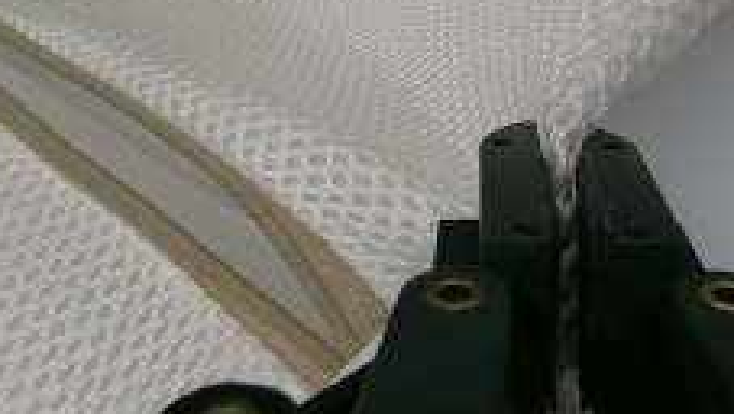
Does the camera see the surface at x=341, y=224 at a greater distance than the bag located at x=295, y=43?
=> nope
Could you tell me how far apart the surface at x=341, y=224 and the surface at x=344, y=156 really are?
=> about 1.3 cm
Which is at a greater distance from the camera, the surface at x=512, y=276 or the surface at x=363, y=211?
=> the surface at x=363, y=211
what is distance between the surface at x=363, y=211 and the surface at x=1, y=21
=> about 13.7 cm
